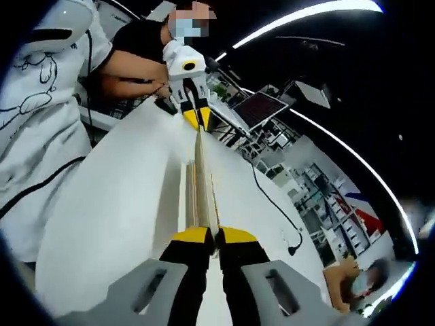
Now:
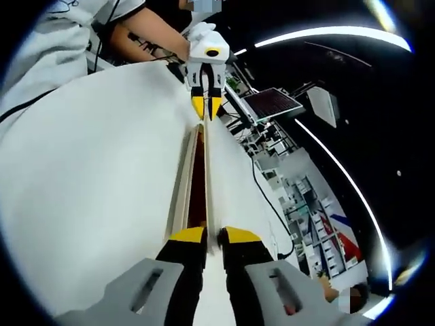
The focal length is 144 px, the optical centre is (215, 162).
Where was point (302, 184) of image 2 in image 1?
[311, 171]
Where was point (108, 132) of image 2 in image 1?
[130, 191]
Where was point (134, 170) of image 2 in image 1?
[156, 213]
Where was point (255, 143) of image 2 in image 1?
[256, 142]
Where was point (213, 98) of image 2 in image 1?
moved
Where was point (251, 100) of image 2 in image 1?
[240, 110]
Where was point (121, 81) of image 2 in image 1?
[122, 140]
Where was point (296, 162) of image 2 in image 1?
[301, 151]
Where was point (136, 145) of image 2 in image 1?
[152, 194]
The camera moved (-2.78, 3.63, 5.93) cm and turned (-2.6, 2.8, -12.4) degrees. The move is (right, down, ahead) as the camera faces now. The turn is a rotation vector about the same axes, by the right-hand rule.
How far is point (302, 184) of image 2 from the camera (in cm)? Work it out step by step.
Match in image 1: (311, 171)
Lens distortion: too large to triangulate
Depth: about 480.8 cm
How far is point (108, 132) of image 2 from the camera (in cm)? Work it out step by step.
Match in image 1: (130, 191)
Lens distortion: too large to triangulate
Depth: about 11.4 cm
